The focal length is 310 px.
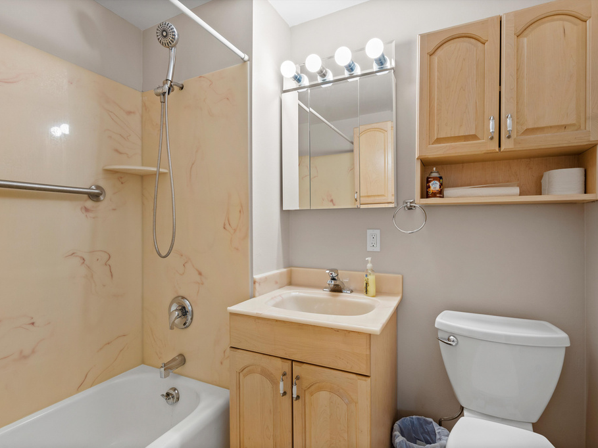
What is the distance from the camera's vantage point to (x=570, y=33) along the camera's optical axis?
1090mm

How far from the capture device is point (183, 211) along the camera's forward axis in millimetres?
1726

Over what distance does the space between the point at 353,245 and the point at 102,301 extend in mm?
1366

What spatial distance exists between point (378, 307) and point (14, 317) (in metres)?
1.53

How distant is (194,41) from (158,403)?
1.95 m

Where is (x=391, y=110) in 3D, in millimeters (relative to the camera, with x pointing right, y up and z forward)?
(461, 569, 1538)

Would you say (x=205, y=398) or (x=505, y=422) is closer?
(x=505, y=422)

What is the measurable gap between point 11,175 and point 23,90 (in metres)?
0.36

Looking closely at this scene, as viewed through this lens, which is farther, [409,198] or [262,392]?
[409,198]

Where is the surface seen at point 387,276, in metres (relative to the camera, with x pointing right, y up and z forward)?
(0.46, -0.27, 1.59)

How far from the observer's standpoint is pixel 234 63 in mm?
1611

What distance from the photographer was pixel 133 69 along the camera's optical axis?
1.87 metres

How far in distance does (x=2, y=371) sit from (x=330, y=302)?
1.40 meters

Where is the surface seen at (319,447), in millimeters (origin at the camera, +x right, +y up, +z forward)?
(80, -852, 1188)

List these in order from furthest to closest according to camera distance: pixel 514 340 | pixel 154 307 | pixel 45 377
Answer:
pixel 154 307 > pixel 45 377 > pixel 514 340

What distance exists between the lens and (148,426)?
64.2 inches

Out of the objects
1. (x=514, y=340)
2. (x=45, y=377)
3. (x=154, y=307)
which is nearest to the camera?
(x=514, y=340)

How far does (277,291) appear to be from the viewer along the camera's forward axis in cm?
166

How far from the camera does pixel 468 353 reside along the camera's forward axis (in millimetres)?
1217

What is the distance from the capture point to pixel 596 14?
105cm

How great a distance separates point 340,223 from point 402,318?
0.59m

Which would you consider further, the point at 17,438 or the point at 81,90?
the point at 81,90

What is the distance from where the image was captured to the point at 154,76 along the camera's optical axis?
187 cm
